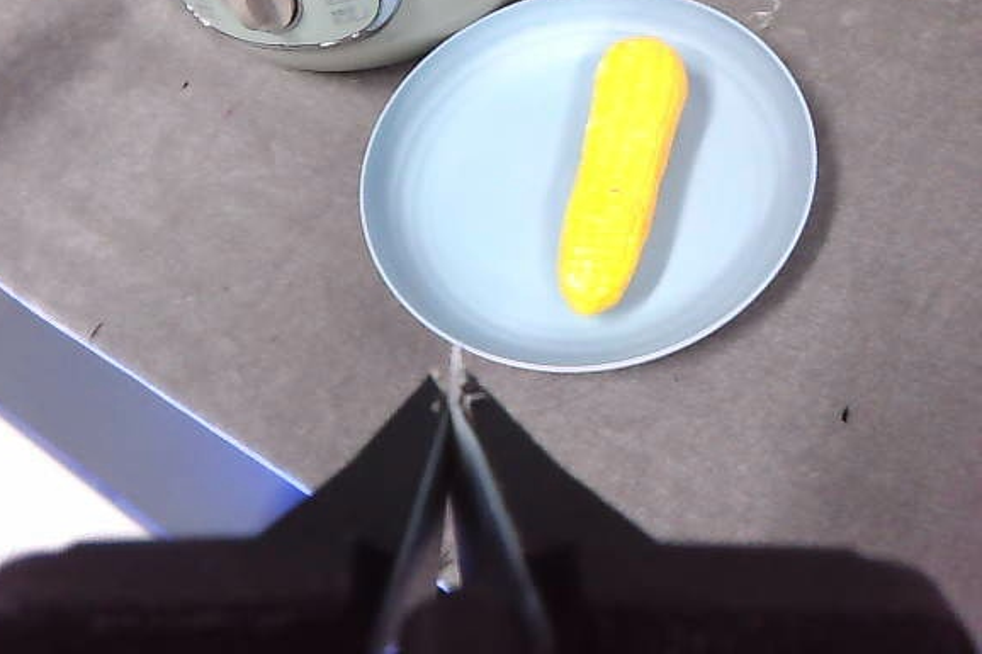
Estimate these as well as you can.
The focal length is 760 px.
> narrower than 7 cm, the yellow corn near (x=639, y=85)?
Yes
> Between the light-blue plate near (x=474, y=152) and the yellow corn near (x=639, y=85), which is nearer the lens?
It looks like the yellow corn is nearer.
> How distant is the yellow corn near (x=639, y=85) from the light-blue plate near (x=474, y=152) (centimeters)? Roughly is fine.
That's roughly 9 cm.
